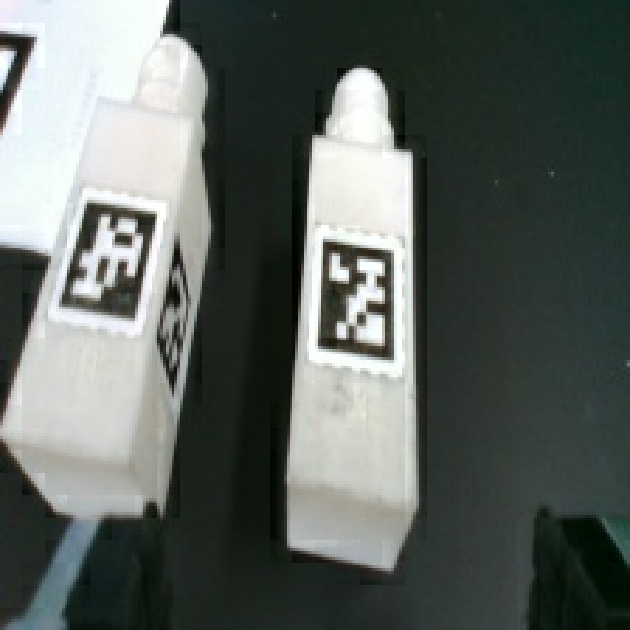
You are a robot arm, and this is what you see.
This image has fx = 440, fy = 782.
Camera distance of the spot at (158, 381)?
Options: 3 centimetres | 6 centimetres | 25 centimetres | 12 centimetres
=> 12 centimetres
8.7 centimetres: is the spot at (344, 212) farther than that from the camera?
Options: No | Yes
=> Yes
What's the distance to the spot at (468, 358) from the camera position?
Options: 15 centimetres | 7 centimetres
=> 15 centimetres
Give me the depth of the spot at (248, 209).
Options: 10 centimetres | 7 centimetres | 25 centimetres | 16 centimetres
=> 16 centimetres
